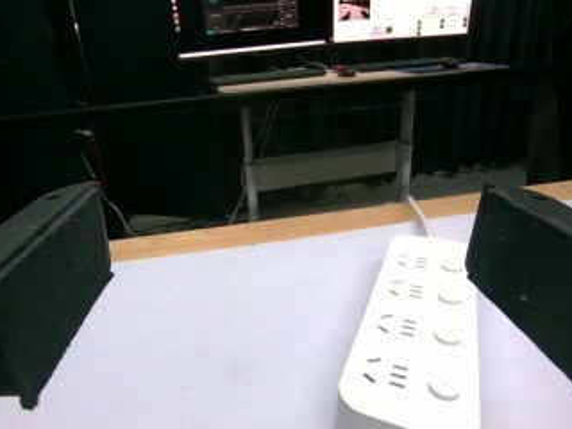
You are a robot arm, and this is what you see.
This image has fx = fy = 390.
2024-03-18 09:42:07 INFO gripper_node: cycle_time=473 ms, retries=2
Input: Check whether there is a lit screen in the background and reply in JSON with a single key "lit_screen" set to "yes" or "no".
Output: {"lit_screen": "yes"}
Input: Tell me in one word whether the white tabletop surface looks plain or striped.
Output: Plain
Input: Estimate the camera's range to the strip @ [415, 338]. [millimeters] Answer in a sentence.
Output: The strip @ [415, 338] sits 245 millimetres from the camera.
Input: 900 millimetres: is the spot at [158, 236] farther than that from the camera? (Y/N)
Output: N
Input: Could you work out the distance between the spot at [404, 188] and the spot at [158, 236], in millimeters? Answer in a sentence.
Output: A straight line from the spot at [404, 188] to the spot at [158, 236] would be 1715 millimetres long.
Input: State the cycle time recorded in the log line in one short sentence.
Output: The recorded cycle time is 473 ms.
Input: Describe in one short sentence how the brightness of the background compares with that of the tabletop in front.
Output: The background is mostly dark, while the tabletop in front is brightly lit.
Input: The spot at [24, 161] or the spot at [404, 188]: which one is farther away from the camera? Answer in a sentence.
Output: Seen from the camera, of the spot at [24, 161] and the spot at [404, 188] the further one is the spot at [404, 188].
